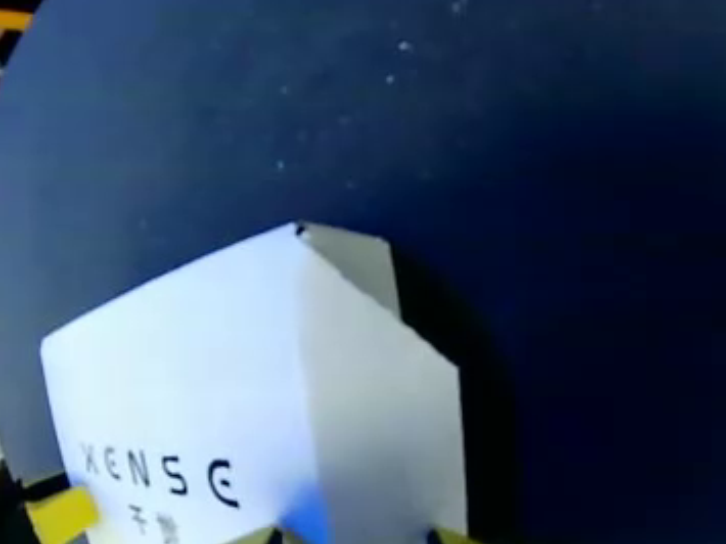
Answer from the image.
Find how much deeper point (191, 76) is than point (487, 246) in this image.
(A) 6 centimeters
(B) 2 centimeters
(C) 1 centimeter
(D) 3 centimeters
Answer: A
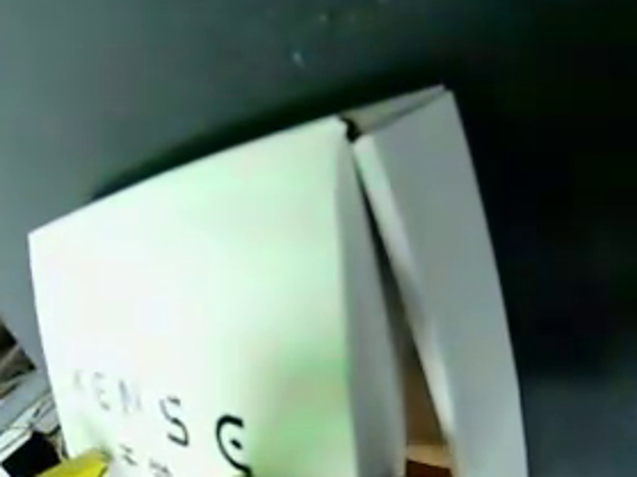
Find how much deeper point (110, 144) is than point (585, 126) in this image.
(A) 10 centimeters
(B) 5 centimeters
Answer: A
